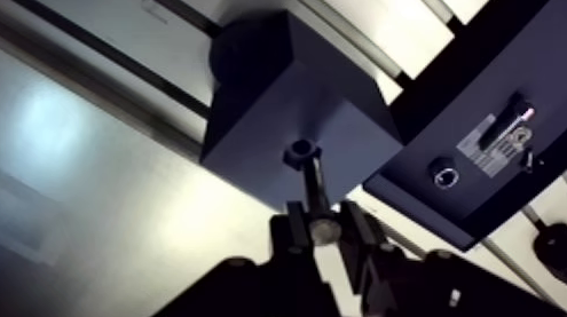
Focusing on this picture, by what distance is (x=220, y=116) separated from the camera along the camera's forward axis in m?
0.23

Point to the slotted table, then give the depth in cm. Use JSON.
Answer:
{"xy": [184, 45], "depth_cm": 25.3}

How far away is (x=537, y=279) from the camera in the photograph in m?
0.42

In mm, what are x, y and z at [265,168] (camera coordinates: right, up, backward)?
(-9, -5, -224)

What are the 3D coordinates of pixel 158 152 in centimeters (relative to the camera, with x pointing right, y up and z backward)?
(-8.3, 0.4, -28.6)

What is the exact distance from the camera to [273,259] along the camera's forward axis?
0.14 m

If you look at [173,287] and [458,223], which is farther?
[173,287]

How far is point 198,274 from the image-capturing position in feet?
1.21

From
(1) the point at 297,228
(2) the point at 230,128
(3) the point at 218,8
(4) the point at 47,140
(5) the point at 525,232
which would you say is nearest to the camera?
(1) the point at 297,228

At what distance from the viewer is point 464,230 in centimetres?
32.6

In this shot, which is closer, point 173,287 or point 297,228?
point 297,228

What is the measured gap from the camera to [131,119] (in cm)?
27.3

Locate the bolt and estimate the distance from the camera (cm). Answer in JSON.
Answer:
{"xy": [308, 183], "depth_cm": 18.9}

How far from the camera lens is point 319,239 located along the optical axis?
170 millimetres

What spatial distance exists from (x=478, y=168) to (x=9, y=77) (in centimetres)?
33.7

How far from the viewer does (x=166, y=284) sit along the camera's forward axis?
37.8cm

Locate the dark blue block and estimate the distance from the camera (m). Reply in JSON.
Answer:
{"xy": [264, 94], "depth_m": 0.197}

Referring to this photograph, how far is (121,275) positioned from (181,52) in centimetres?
22.2

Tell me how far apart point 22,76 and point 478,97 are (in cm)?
29.8

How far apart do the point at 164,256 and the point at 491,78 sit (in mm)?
288
